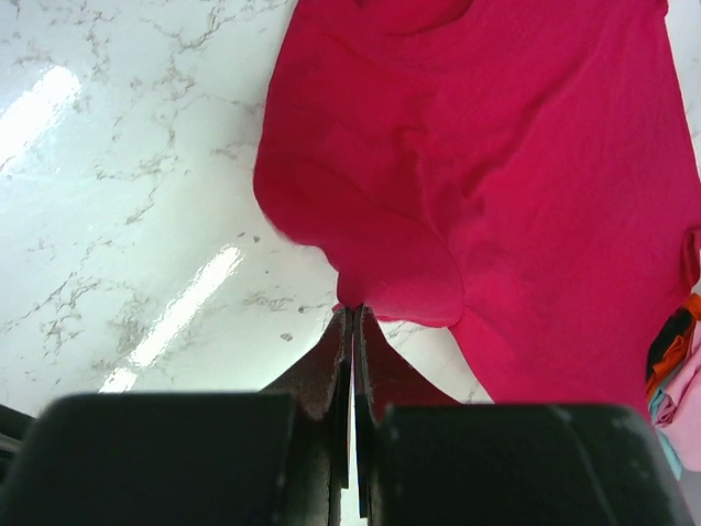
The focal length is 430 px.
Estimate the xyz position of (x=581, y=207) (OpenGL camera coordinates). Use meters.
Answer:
(0.258, 0.062, -0.474)

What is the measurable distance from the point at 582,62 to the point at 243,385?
43.3 centimetres

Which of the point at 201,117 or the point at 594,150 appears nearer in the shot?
the point at 201,117

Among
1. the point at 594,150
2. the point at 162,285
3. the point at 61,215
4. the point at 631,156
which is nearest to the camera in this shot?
the point at 61,215

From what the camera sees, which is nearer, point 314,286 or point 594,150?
point 314,286

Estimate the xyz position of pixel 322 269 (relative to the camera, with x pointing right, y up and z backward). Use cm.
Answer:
(-2.2, -0.5, -34.8)

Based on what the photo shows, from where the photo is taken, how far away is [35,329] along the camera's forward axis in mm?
269

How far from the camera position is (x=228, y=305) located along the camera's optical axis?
32.1 centimetres

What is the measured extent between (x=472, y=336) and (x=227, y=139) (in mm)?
303

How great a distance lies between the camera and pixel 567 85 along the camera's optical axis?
0.411 meters

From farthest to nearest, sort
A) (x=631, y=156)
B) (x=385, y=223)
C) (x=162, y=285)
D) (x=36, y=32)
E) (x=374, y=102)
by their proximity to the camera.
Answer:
(x=631, y=156), (x=385, y=223), (x=374, y=102), (x=162, y=285), (x=36, y=32)

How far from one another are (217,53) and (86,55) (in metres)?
0.073

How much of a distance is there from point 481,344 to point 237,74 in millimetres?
345

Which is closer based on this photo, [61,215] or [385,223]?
[61,215]

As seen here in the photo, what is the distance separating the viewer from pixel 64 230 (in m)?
0.261

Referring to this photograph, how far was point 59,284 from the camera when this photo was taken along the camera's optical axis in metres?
0.268

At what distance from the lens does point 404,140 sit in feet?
1.143

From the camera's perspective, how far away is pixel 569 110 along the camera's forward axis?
422 mm

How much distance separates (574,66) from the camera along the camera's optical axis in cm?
40.9

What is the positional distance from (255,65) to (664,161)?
50.7 cm

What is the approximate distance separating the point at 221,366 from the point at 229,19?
9.52 inches

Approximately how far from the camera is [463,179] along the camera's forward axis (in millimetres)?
387

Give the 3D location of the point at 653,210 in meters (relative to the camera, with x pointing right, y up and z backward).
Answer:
(0.385, 0.067, -0.537)
